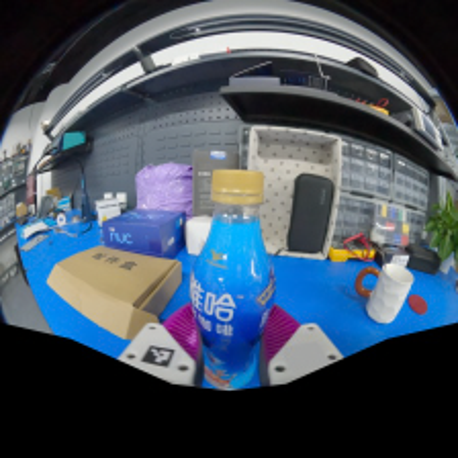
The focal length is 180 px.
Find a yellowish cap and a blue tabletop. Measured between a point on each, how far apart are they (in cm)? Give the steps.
Yellowish cap: at (238, 191), depth: about 8.2 cm
Blue tabletop: at (307, 277), depth: about 38.1 cm
Offset in the image plane: about 22.2 cm
Depth offset = 38.1 - 8.2 = 29.9 cm
Straight-line distance = sqrt(offset in the image plane^2 + depth offset^2) = sqrt(22.2^2 + 29.9^2) = 37.2 cm
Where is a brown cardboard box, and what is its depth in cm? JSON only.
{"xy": [113, 287], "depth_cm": 21.1}
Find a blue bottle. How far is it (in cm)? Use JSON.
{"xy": [234, 287], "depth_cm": 8.4}
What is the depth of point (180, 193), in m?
0.533
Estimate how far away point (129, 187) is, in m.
0.876
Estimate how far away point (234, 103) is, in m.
0.439
